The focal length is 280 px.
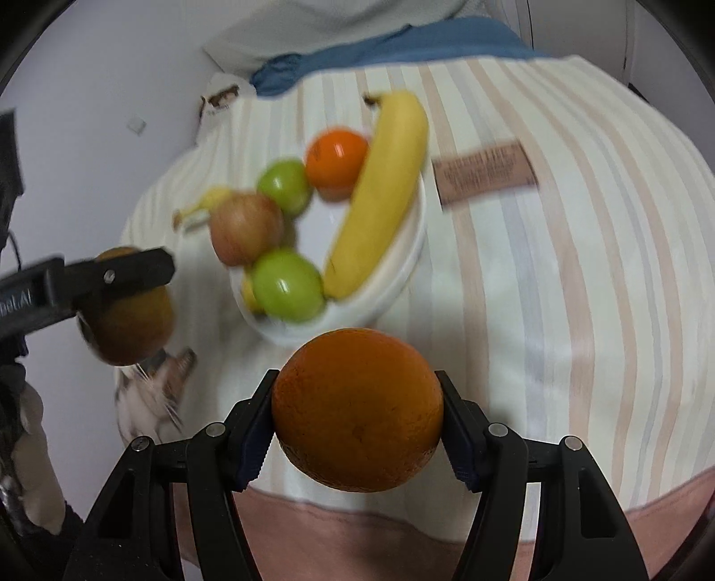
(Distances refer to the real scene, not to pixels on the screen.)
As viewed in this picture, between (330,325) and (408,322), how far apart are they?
0.195ft

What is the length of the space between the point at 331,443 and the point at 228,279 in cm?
23.3

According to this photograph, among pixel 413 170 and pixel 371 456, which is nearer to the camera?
pixel 371 456

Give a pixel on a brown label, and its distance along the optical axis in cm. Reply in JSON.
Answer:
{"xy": [485, 172], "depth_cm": 16.2}

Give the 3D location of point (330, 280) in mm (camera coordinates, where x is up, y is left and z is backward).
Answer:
(16, 19, -200)

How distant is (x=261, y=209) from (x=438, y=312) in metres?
0.145

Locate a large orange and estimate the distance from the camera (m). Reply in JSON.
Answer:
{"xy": [358, 409], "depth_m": 0.076}

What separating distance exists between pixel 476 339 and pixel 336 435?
0.345 ft

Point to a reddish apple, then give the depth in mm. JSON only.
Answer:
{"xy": [246, 228], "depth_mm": 188}

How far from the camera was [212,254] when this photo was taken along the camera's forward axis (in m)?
0.270

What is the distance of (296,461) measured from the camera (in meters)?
0.081

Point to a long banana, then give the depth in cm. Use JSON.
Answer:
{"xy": [380, 192], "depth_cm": 17.4}

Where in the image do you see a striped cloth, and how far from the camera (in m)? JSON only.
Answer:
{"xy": [559, 268], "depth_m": 0.127}

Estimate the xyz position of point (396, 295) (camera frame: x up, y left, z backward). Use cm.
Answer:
(0.4, -2.7, -18.5)

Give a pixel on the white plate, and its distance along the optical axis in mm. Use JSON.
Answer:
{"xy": [402, 264], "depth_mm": 180}

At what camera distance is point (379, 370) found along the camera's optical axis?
0.273 ft

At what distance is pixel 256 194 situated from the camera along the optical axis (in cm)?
19.4

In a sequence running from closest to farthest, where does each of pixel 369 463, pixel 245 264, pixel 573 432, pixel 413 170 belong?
pixel 369 463, pixel 573 432, pixel 413 170, pixel 245 264

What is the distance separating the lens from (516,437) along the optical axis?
66 millimetres

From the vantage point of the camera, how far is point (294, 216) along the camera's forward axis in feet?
0.841

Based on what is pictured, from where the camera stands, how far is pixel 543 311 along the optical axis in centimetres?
12.9

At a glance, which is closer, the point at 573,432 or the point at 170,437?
the point at 573,432

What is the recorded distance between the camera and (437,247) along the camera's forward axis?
17.6 centimetres
